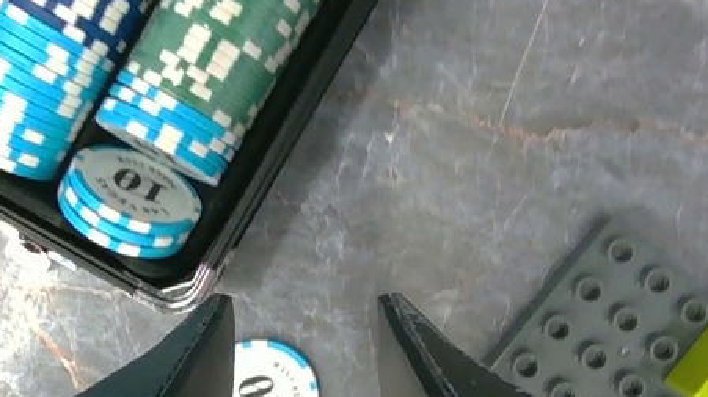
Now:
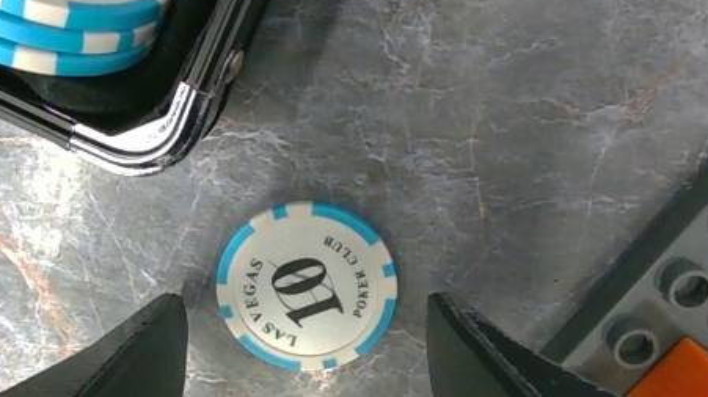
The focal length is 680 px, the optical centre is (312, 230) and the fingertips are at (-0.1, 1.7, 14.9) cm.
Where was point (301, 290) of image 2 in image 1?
[256, 396]
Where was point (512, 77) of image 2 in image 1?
[390, 270]
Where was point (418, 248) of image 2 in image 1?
[333, 372]
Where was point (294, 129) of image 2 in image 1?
[259, 293]
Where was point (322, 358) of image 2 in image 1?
out of view
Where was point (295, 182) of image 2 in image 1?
[258, 326]
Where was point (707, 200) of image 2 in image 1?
[504, 348]
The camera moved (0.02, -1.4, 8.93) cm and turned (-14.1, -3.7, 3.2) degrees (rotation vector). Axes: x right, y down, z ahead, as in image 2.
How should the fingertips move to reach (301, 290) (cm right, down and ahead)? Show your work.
Same point in image 1: (256, 396)
Lens distortion: small
Without the rotation = (256, 396) rotated by (14.1, 3.7, -3.2) degrees = (306, 227)
Disparity in y = 227 - 290 = -63 px
Pixels from centre = 227 - 230 = -3 px
Depth = (focal length × move down - pixels from centre × move ahead) / disparity = (680 × (-1.4) - (-3) × 8.93) / (-63) = (-952 - (-26.79)) / (-63) = -925.21 / (-63) = 14.7 cm
Right of the camera = (x - centre x) × depth / focal length = (301 - 312) × 14.7 / 680 = -0.2 cm
Down from the camera = (y - centre y) × depth / focal length = (290 - 230) × 14.7 / 680 = 1.3 cm
Offset = (right, down, depth) - fingertips = (-0.2, 1.3, 14.7) - (-0.1, 1.7, 14.9) = (-0.1, -0.4, -0.2) cm
Between the fingers? yes
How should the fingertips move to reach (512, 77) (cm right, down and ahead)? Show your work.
Same point in image 1: (390, 270)
Lens distortion: small
Without the rotation = (390, 270) rotated by (14.1, 3.7, -3.2) degrees = (434, 95)
Disparity in x = 434 - 512 = -78 px
Pixels from centre = 434 - 312 = 122 px
Depth = (focal length × move right - pixels from centre × move ahead) / disparity = (680 × 0.02 - 122 × 8.93) / (-78) = (13.6 - 1089.46) / (-78) = -1075.86 / (-78) = 13.8 cm
Right of the camera = (x - centre x) × depth / focal length = (512 - 312) × 13.8 / 680 = 4.1 cm
Down from the camera = (y - centre y) × depth / focal length = (77 - 230) × 13.8 / 680 = -3.1 cm
Offset = (right, down, depth) - fingertips = (4.1, -3.1, 13.8) - (-0.1, 1.7, 14.9) = (4.2, -4.8, -1.1) cm
Between the fingers? no
